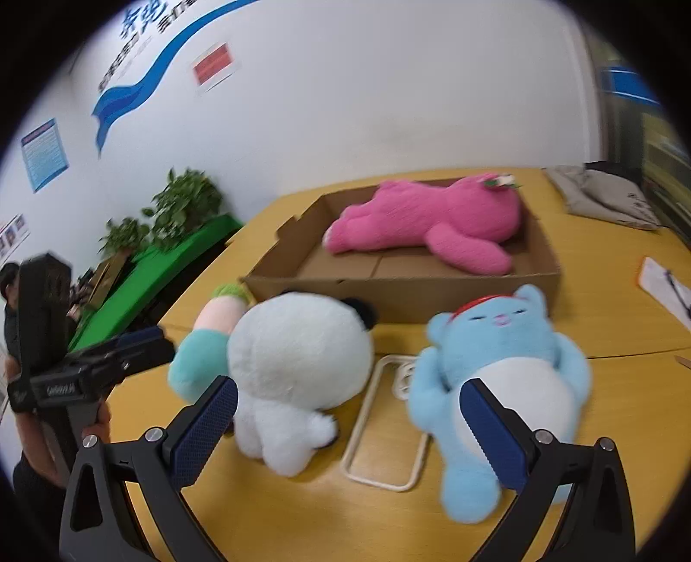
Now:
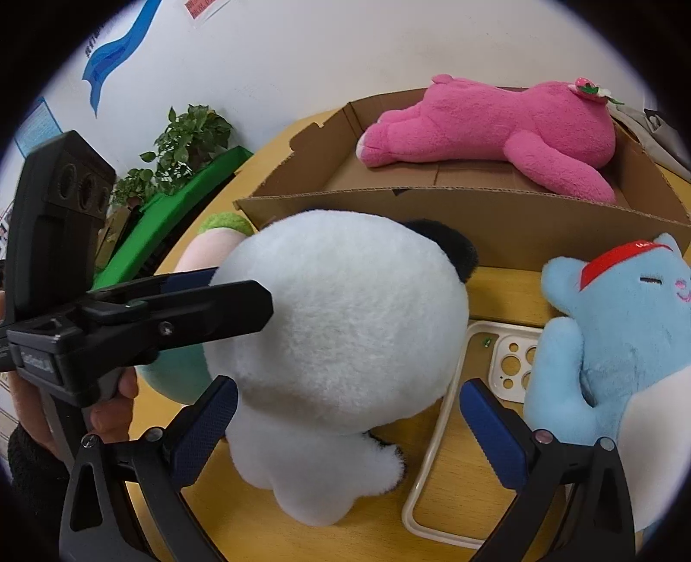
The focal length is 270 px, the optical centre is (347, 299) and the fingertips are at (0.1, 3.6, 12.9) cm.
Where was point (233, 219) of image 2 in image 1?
[237, 289]
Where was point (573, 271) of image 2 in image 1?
[445, 320]
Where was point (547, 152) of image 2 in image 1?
[454, 238]
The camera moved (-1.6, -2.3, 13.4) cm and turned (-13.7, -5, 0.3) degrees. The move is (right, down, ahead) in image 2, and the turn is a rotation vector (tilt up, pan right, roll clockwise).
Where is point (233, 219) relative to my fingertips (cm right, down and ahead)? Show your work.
Same point in image 1: (237, 289)
Lens distortion: too large to triangulate
Depth ≈ 25.0 cm
Right of the camera ≈ -11.7 cm
Down from the camera ≈ -8.2 cm
From the fingertips = (right, down, depth) − fingertips = (-11.7, -8.2, 25.0) − (0.1, 3.6, 12.9) = (-11.8, -11.8, 12.1) cm
Would the fingertips close on that exact spot? no
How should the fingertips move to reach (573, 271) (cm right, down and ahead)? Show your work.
Same point in image 1: (445, 320)
Lens distortion: too large to triangulate
Depth ≈ 12.2 cm
Right of the camera ≈ 14.0 cm
Down from the camera ≈ -1.8 cm
From the fingertips = (right, down, depth) − fingertips = (14.0, -1.8, 12.2) − (0.1, 3.6, 12.9) = (13.9, -5.4, -0.7) cm
Would the fingertips close on that exact spot? no
